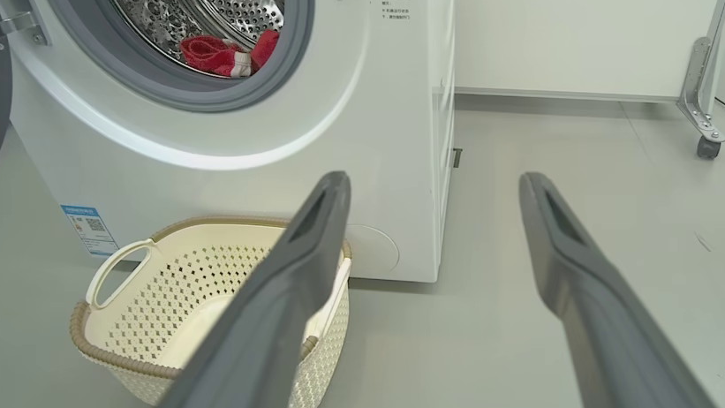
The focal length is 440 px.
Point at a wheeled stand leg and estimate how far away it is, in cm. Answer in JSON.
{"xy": [713, 138], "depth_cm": 89.6}
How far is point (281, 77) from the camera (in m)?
0.484
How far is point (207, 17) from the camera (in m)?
0.743
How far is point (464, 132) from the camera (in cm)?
103.3
